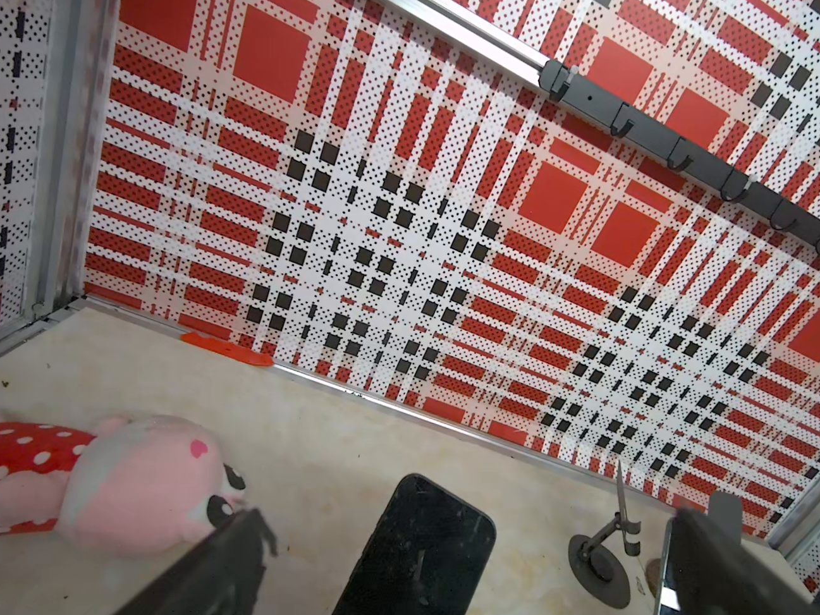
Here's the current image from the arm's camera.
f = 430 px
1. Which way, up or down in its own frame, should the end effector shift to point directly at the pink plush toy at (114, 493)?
down
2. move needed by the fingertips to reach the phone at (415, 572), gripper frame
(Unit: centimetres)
2.9 cm to the left, 17.4 cm down and 10.1 cm forward
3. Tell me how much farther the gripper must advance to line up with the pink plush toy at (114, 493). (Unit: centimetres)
13.7 cm
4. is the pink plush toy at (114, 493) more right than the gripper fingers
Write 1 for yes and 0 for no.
0
